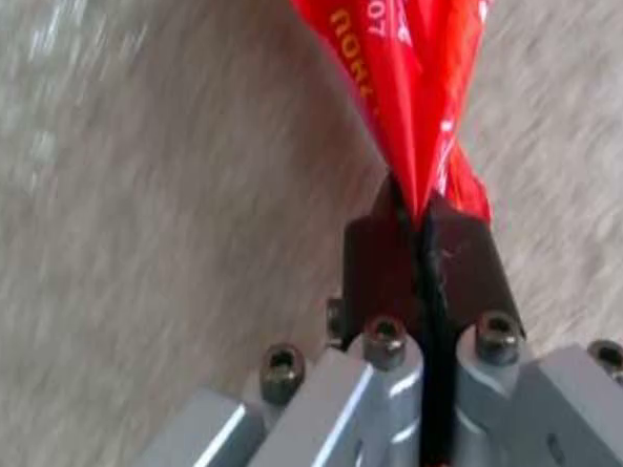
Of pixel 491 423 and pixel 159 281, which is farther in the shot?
pixel 159 281

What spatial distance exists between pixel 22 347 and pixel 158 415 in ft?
0.10

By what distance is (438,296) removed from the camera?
10.1 centimetres

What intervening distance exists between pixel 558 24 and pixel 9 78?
0.14 meters

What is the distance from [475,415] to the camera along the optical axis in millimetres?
90

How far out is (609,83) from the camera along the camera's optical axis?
14.7 centimetres

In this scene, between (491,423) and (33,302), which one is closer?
(491,423)

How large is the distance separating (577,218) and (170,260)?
11.6cm

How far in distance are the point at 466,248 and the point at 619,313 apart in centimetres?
7.9

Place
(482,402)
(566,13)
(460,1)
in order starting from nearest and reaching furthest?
1. (482,402)
2. (460,1)
3. (566,13)

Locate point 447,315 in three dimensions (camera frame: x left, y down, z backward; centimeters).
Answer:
(-2.6, 1.2, -9.7)

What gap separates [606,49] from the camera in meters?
0.15

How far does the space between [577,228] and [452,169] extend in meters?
0.05

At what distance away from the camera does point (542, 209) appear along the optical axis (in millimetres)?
145

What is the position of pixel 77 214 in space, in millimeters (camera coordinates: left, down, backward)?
(52, -3, -119)

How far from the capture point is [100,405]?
12.5 cm

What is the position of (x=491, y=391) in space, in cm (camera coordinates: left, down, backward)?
(-3.1, 2.0, -8.6)

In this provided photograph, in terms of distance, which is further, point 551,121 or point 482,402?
point 551,121

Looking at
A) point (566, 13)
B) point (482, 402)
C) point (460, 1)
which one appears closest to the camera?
point (482, 402)

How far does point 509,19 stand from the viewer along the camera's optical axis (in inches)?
5.44

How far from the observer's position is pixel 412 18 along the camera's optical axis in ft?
0.36

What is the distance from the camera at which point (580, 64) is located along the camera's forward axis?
0.14 metres
